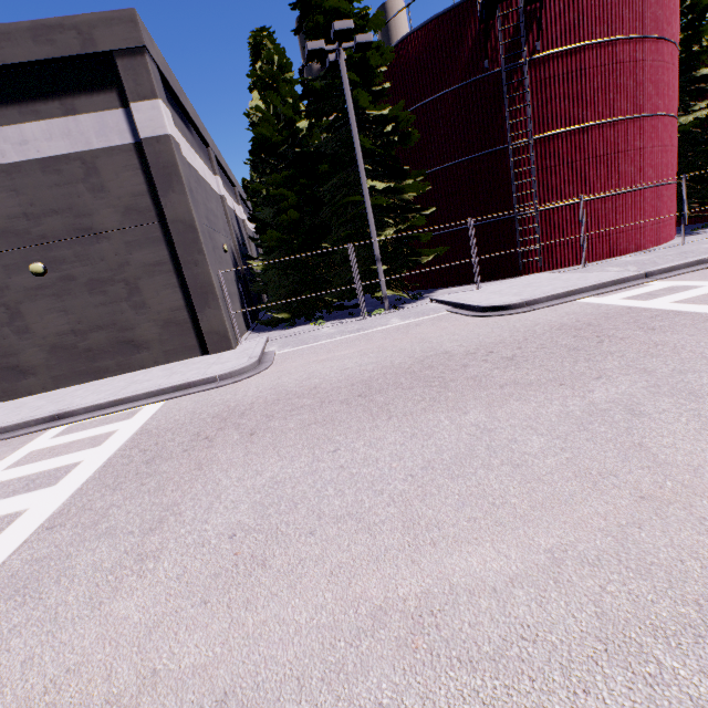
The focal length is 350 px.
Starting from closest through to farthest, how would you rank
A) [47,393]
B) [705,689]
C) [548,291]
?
[705,689] → [548,291] → [47,393]

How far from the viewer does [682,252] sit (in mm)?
14789

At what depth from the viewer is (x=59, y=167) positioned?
1157 centimetres

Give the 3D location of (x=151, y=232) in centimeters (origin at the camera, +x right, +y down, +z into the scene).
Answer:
(-711, -425, 1241)

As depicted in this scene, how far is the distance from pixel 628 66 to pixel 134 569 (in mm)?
23798

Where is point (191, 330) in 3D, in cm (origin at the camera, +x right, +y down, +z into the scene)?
(-610, -89, 1332)

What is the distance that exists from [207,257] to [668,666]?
544 inches

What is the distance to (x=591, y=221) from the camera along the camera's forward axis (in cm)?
1681

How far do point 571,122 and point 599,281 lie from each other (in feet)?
30.5

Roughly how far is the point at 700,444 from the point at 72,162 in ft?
54.8

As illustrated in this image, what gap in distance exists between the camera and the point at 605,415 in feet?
14.6

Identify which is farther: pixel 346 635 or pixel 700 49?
pixel 700 49

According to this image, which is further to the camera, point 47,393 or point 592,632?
point 47,393

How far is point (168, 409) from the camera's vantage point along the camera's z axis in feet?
28.2

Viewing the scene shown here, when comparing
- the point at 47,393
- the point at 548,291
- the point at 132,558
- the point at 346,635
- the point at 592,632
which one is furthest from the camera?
the point at 47,393

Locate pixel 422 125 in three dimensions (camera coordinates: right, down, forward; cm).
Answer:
(344, -1156, 1791)

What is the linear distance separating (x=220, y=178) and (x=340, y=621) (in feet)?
76.8

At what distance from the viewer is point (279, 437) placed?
19.1 ft

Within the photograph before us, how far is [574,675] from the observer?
2006mm

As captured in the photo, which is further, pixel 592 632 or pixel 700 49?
pixel 700 49

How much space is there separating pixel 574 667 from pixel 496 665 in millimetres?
431

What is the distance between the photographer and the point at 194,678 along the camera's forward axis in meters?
2.42

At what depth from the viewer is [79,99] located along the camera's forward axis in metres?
11.3
